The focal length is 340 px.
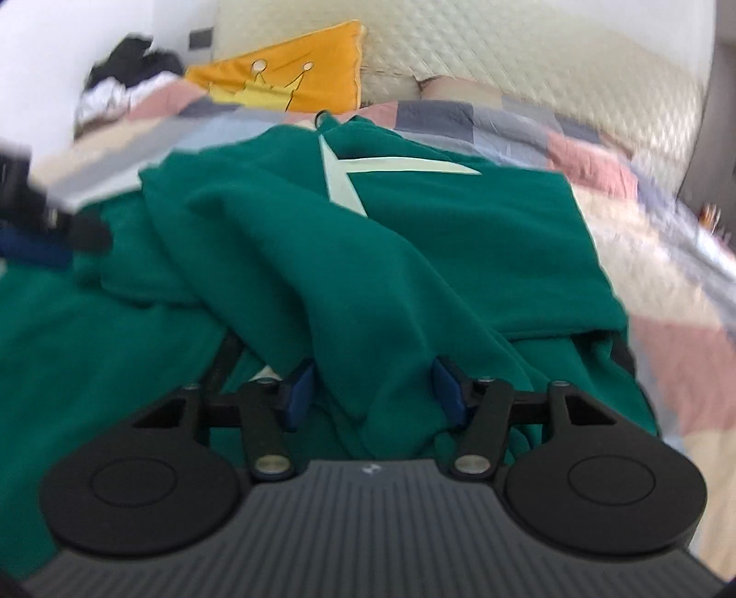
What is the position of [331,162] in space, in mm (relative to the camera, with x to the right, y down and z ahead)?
(-40, -110, 289)

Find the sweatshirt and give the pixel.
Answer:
[414, 239]

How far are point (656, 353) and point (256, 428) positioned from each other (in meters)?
0.362

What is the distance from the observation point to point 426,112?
0.671 m

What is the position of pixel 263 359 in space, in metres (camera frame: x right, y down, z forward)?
(-0.055, 0.037, 0.158)

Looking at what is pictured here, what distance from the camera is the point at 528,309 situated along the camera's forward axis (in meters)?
0.222

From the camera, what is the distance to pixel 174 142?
1.762 feet

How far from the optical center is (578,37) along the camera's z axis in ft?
2.320

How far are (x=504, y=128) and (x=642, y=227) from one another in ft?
1.193

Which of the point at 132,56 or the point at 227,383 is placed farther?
the point at 132,56

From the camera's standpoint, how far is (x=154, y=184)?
10.11 inches

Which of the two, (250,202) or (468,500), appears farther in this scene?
(250,202)

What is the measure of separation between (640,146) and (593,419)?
1.222m

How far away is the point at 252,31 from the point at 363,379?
1.249 m

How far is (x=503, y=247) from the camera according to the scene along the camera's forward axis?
0.864ft

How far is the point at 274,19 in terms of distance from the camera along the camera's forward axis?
0.847m

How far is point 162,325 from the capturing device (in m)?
0.177

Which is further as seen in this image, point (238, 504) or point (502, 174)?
point (502, 174)
